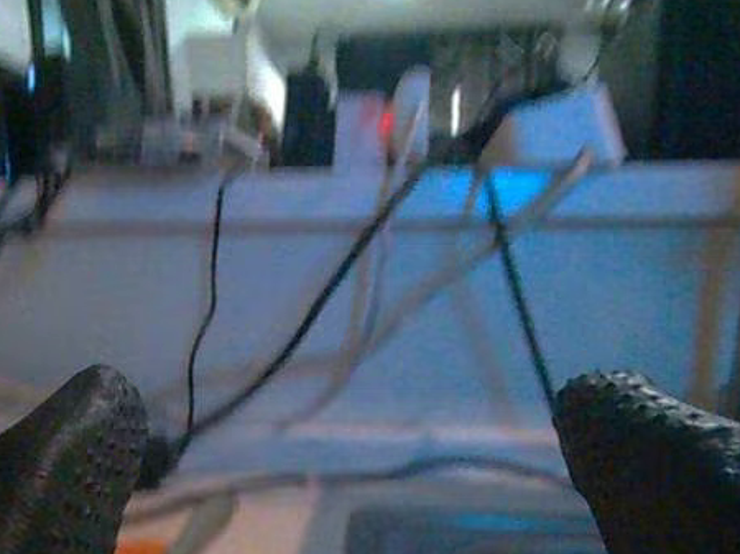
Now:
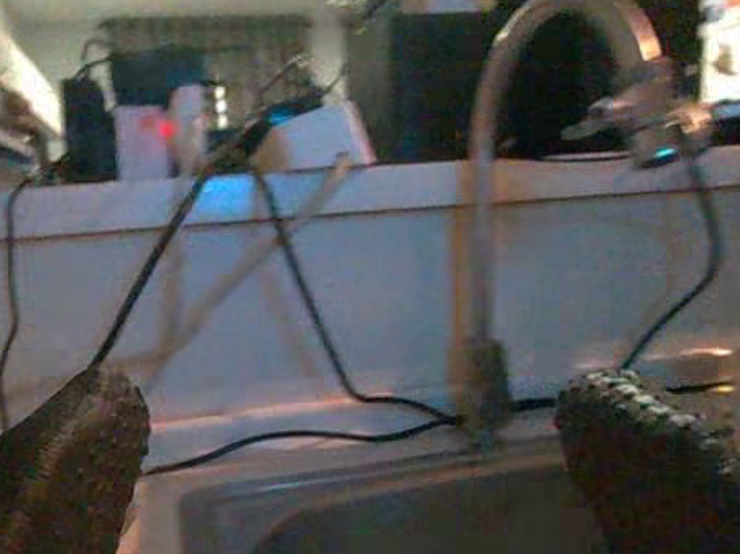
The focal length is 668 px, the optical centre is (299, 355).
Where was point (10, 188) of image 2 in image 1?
[223, 170]
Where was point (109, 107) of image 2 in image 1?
[332, 102]
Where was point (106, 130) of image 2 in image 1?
[326, 124]
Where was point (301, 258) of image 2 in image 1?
[520, 268]
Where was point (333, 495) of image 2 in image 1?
[524, 543]
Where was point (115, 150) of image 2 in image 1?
[333, 143]
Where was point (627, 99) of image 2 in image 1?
out of view
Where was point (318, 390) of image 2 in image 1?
[522, 419]
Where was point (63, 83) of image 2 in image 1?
[289, 76]
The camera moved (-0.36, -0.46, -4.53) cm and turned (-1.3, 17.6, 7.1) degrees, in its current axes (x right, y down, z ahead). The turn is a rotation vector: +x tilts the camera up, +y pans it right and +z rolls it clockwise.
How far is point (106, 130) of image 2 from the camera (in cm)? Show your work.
Same point in image 1: (326, 124)
Lens distortion: small
Without the rotation = (326, 124) rotated by (1.3, -17.6, -7.1) degrees = (84, 108)
Shift in x = 84 − 106 = -22 px
Pixels from centre = 84 − 299 = -215 px
Depth = (focal length × move right − pixels from centre × move ahead) ÷ shift = (668 × (-0.36) − (-215) × (-4.53)) ÷ (-22) = (-240.48 − 973.95) ÷ (-22) = -1214.43 ÷ (-22) = 55.2 cm
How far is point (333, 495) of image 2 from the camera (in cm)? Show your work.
Same point in image 1: (524, 543)
Lens distortion: small
Without the rotation = (524, 543) rotated by (1.3, -17.6, -7.1) degrees = (330, 501)
Shift in y = 501 − 495 = 6 px, too small to triangulate
Estimated depth ≈ 49.0 cm
